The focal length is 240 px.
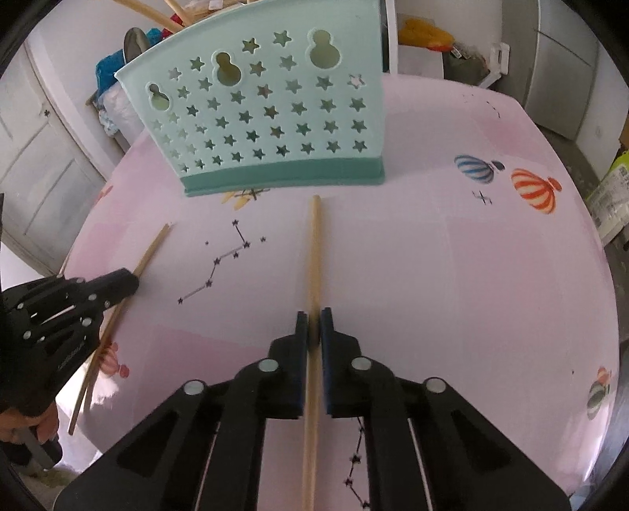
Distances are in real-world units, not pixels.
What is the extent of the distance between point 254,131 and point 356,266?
11.5 centimetres

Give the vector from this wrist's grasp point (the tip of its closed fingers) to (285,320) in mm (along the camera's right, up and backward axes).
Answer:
(-16, 1, -6)

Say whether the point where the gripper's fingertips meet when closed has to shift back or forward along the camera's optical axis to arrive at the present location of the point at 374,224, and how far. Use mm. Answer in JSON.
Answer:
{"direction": "forward", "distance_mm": 30}

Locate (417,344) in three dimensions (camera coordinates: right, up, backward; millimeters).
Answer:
(57, -45, -115)

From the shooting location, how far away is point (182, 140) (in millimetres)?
156

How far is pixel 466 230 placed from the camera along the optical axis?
14.5 centimetres

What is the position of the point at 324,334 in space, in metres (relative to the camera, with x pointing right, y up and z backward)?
(0.006, -0.032, -0.100)

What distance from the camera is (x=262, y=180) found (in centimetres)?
18.8

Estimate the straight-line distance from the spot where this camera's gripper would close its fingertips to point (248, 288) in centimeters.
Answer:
4.9

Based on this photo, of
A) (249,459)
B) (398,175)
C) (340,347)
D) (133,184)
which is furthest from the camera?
(133,184)

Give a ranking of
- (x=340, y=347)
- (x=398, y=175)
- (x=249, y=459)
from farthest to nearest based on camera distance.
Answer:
1. (x=398, y=175)
2. (x=340, y=347)
3. (x=249, y=459)

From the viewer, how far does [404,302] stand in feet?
0.422

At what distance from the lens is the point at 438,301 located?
0.410ft

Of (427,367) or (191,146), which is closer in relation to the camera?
(427,367)

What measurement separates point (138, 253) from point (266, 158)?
14.7 centimetres

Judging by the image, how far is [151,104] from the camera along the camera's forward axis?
0.400 ft

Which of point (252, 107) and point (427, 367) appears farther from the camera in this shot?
point (252, 107)

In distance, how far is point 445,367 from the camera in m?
0.105

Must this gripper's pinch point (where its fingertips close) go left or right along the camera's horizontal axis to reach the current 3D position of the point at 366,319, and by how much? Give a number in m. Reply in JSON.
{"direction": "right", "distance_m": 0.029}

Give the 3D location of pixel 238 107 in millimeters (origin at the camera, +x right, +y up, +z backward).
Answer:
(-48, 101, -132)

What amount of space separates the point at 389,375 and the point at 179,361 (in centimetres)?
12.8

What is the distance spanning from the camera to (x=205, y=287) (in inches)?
6.09

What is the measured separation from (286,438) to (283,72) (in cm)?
20.1

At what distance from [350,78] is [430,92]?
0.859 ft

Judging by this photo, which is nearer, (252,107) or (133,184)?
(252,107)

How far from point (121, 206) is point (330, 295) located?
286 mm

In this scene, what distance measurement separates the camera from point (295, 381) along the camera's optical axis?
74mm
